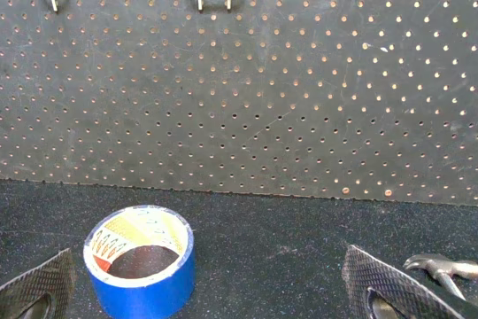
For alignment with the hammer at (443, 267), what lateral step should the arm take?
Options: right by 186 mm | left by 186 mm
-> right by 186 mm
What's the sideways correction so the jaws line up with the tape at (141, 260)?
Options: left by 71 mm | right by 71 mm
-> left by 71 mm
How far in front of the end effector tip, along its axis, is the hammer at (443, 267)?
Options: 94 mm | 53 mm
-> 94 mm
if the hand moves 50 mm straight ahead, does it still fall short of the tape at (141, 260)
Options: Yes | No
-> Yes
